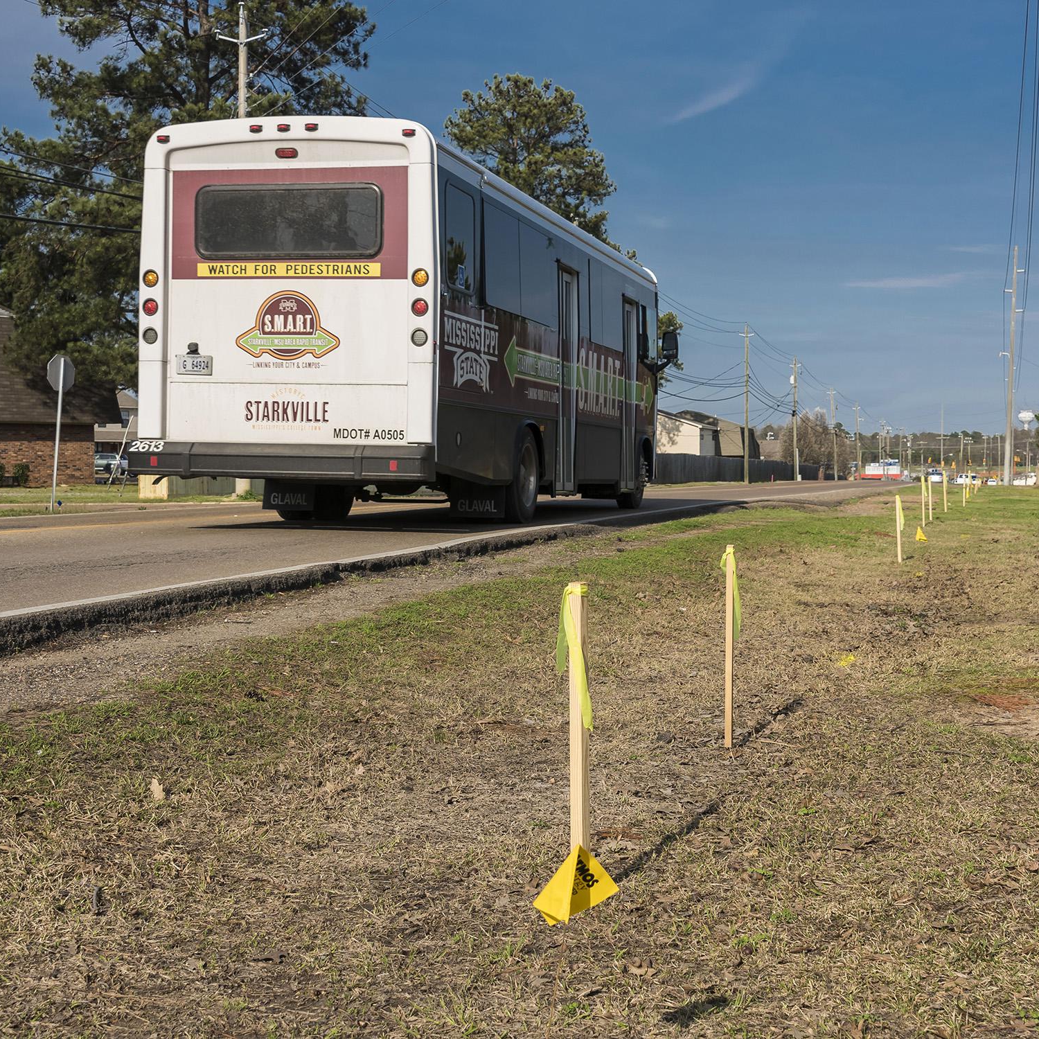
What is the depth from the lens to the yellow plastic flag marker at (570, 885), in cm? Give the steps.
Edges: (540, 912), (601, 865)
Actual size across the line of sight: about 20.5 cm
Size in pixels = sqrt((601 - 540)^2 + (912 - 865)^2) = 77 px
Focal length: about 1290 px
Depth = focal length * actual size / size in pixels = 1290 * 20.5 / 77 = 343.4 cm
